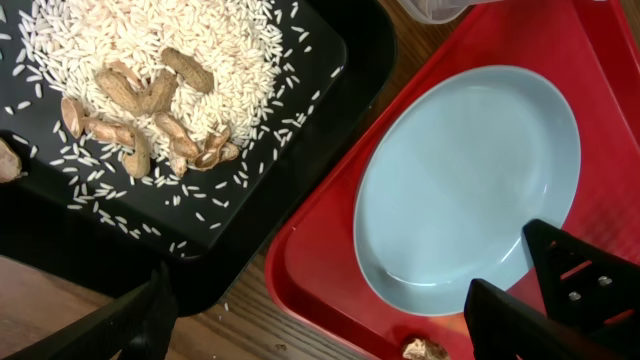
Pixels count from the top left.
> If the red tray at (563, 38) were shoved to the right across the picture, would it head toward the edge or the middle?
the edge
> Which way should I slide the crop box to centre the plate at (472, 173), right or left?
right
